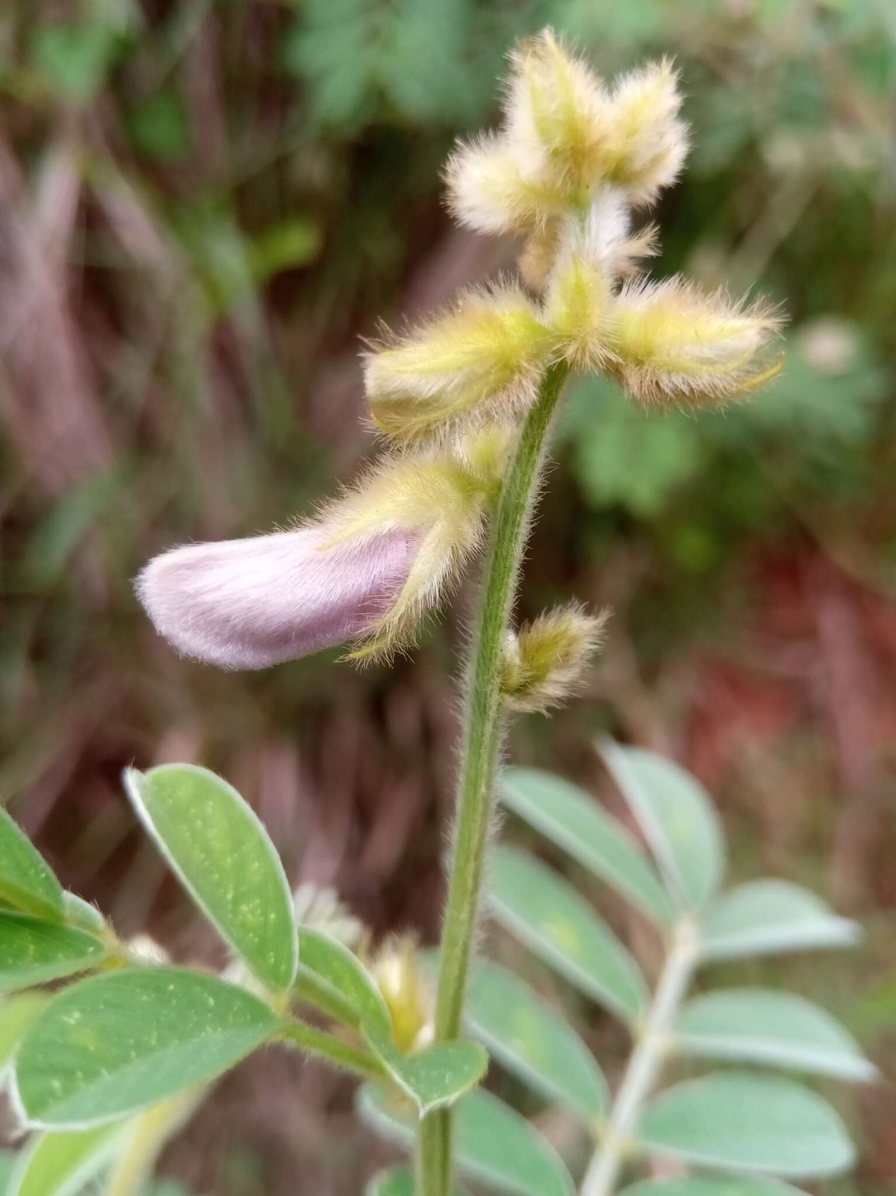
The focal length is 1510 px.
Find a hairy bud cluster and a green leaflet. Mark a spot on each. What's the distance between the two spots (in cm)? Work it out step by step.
Hairy bud cluster: at (487, 384), depth ≈ 10.6 cm
Green leaflet: at (133, 1042), depth ≈ 10.3 cm
Offset in the image plane ≈ 5.1 cm
Depth offset = 10.6 − 10.3 = 0.3 cm
Distance = √(offset in the image plane² + depth offset²) = √(5.1² + 0.3²) = 5.1 cm
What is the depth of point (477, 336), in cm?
10.6
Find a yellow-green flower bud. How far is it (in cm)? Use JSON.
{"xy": [458, 365], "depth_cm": 10.6}
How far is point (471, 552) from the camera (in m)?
0.110
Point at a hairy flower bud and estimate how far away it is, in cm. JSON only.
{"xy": [326, 570], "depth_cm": 11.3}
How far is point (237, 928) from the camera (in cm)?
11.4
